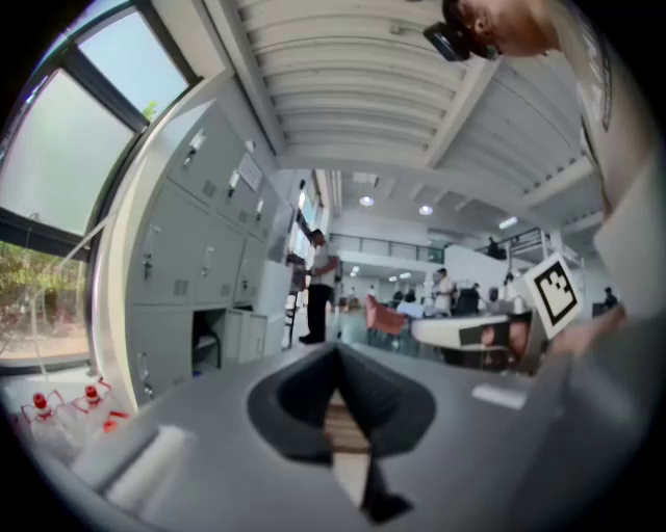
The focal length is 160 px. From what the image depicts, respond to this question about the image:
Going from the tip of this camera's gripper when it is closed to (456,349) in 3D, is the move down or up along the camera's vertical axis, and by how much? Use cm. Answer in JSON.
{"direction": "down", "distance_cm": 3.2}

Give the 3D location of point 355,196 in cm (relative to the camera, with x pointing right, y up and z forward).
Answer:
(89.2, 299.3, 628.5)

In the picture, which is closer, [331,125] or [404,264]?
[331,125]

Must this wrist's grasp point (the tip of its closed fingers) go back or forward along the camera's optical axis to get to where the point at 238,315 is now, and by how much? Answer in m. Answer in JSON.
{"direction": "forward", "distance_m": 0.714}

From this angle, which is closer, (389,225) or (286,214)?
(286,214)

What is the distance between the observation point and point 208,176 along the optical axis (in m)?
0.531

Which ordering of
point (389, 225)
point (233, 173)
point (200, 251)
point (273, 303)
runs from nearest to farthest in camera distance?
point (200, 251), point (233, 173), point (273, 303), point (389, 225)

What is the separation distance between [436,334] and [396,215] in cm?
721.3

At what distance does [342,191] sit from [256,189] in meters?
5.825

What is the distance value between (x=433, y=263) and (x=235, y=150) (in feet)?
24.107

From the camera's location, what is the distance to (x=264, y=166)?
5.105 ft

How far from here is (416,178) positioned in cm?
172.0

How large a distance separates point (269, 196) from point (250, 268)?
0.560m

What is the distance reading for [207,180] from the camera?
1.749 feet

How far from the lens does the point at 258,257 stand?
108.7 cm

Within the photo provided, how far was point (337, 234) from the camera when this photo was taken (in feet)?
22.639

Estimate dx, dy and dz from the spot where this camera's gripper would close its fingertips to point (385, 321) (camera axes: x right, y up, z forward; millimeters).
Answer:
(841, -851, 2348)

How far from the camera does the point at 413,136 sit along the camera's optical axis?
53.10 inches

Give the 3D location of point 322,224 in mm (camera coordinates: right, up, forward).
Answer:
(-506, 1761, 6358)

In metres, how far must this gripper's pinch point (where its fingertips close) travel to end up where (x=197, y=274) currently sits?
0.779

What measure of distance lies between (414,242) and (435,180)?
5.427 metres

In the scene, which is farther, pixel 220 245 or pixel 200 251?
pixel 220 245

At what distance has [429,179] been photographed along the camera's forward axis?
1677mm

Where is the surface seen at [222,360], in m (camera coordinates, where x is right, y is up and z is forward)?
(-0.690, -0.573, 0.761)

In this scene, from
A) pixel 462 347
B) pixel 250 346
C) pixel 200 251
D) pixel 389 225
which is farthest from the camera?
pixel 389 225

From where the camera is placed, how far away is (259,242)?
107.2 cm

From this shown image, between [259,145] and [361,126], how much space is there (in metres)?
1.131
